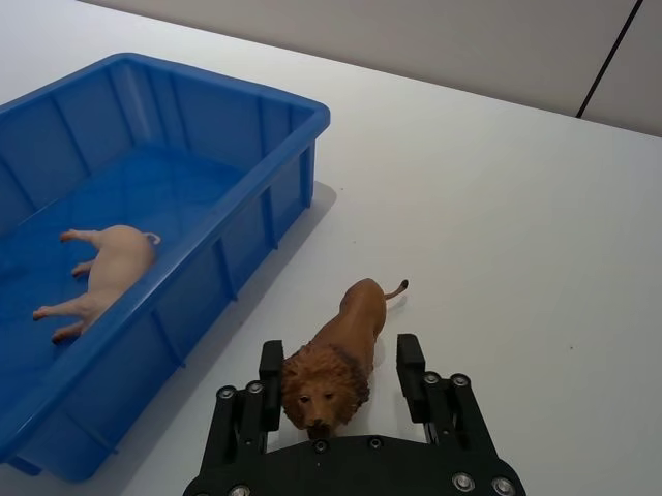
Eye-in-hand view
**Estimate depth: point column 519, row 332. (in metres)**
0.235 m

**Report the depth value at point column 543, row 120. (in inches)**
16.1 in

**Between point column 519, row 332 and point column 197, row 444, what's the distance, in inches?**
7.2 in

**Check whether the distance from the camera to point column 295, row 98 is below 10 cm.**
no

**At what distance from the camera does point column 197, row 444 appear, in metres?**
0.185 m

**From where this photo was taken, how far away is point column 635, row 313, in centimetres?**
24.8 cm

